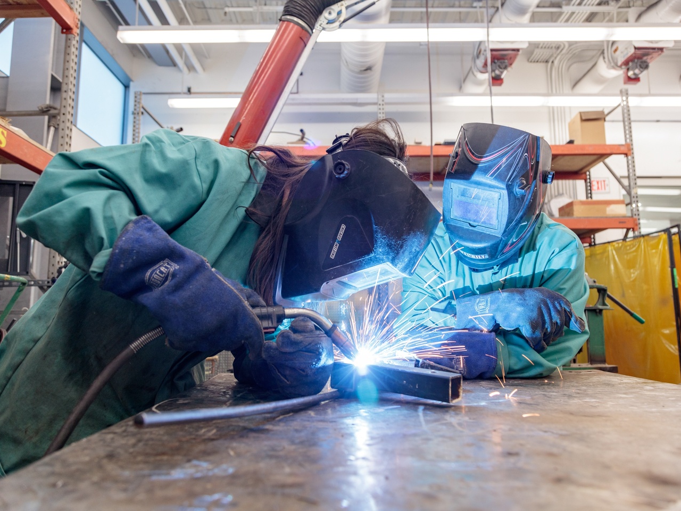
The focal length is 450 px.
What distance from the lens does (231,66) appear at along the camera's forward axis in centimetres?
680

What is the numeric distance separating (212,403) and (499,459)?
0.56 meters

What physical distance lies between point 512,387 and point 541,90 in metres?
6.70

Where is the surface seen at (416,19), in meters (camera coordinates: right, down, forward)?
(1.07, -3.35, 6.46)

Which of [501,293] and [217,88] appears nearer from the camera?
[501,293]

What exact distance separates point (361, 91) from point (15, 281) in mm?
4809

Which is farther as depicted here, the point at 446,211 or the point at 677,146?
the point at 677,146

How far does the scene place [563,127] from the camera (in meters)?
6.62

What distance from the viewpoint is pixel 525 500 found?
41 centimetres

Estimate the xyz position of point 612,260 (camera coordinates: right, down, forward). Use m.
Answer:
(2.80, 0.05, 4.73)

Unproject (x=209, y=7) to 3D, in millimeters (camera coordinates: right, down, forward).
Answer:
(-1747, -3318, 6036)

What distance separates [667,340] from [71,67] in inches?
196

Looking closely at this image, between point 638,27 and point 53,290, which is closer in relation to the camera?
point 53,290

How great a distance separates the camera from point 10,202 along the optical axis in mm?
3150

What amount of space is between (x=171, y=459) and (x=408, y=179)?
0.70 m

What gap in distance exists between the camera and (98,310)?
2.98 feet

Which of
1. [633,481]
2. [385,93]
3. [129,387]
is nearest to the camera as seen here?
[633,481]

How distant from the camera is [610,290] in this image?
15.6 ft

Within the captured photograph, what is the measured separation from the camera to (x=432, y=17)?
6.47 metres

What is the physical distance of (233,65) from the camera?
22.3 ft

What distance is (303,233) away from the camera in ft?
3.27

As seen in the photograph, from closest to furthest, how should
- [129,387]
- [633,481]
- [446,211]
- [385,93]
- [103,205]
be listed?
[633,481], [103,205], [129,387], [446,211], [385,93]

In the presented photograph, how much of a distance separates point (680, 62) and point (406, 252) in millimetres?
8133
